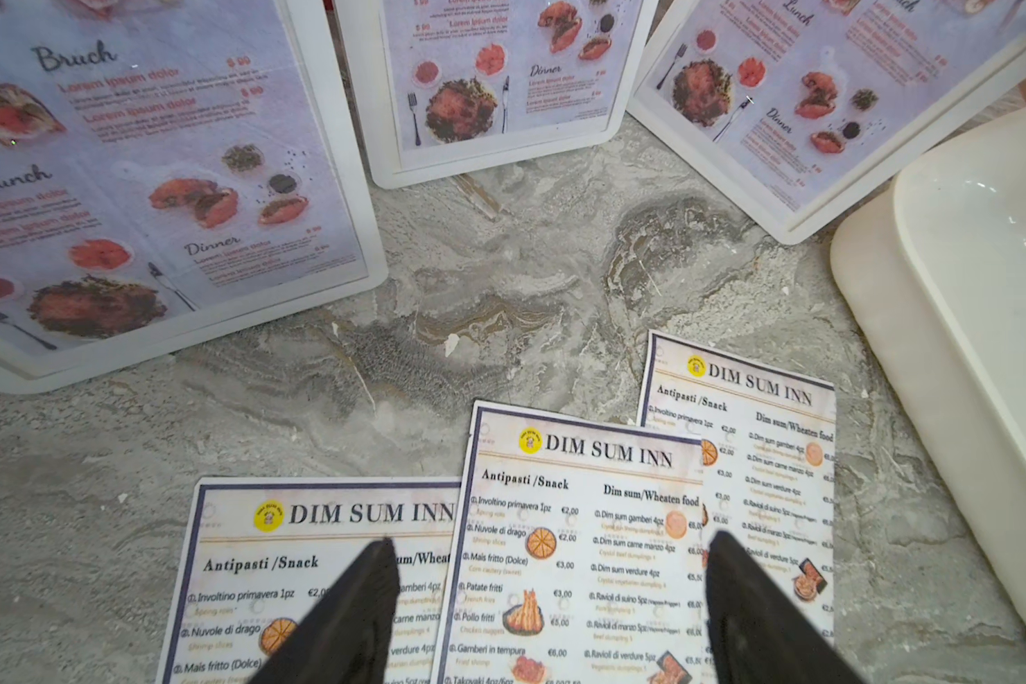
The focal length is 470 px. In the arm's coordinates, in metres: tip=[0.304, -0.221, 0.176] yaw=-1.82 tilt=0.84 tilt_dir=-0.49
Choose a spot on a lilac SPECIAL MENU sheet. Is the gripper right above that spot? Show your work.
Lilac SPECIAL MENU sheet: at (509, 7)
Spot straight below the gripper: (471, 500)
Error right in the image ≈ -0.004 m
Error up in the image ≈ 0.210 m
Image right, in the arm's axes = (cos(yaw), sin(yaw)) = (cos(-1.82), sin(-1.82)) = (-0.247, -0.969)
Image up, in the arm's axes = (-sin(yaw), cos(yaw)) = (0.969, -0.247)
Move = error right * image right + error up * image up = -0.004 * (-0.247, -0.969) + 0.210 * (0.969, -0.247) = (0.204, -0.048) m
Target = tip + move = (0.304, -0.221) + (0.204, -0.048) = (0.508, -0.269) m
Length of the move = sqrt(0.204^2 + (-0.048)^2) = 0.210 m
Lined up (within 0.02 m)? 0.210 >= 0.02, so no
